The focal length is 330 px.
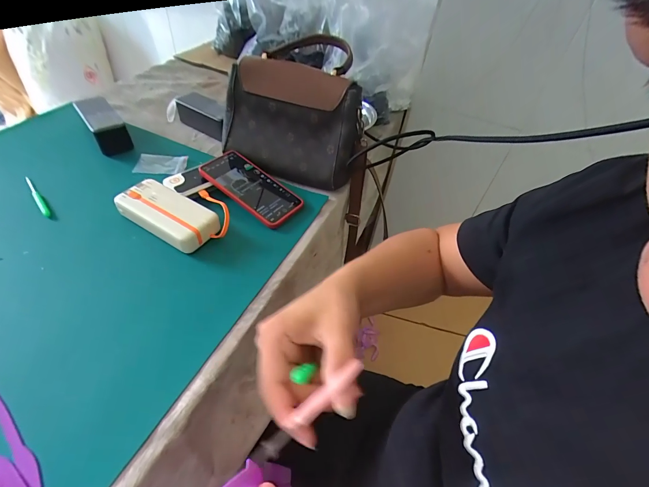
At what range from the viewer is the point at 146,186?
484mm

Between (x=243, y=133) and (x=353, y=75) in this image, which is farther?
(x=353, y=75)

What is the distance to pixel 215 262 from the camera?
1.461 ft

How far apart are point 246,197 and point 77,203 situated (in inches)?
9.91

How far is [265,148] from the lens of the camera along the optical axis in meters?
0.54

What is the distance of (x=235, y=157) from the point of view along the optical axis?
1.812ft

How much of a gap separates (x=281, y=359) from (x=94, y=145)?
0.55m

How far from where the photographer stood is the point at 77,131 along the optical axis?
0.56 m

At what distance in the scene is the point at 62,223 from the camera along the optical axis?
468 mm

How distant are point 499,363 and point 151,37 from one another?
1873 mm

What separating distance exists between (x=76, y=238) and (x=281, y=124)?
340 mm

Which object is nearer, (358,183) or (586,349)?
(586,349)

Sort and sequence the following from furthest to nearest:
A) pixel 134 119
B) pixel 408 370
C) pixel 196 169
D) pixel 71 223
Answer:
pixel 408 370 > pixel 134 119 > pixel 196 169 > pixel 71 223

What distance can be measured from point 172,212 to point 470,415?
1.382ft

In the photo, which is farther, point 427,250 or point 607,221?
point 427,250

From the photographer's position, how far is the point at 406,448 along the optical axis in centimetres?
33.5

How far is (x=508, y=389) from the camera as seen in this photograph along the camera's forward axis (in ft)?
0.76

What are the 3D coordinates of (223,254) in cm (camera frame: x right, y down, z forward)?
(-13.8, 1.5, 44.9)

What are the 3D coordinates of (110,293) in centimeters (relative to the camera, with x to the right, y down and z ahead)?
(-27.8, 6.5, 42.7)

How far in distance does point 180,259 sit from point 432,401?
1.170 feet

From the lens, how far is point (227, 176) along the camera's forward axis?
0.52 meters

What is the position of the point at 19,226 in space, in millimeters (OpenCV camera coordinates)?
(-423, -24, 456)

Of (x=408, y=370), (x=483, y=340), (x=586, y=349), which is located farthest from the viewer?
(x=408, y=370)
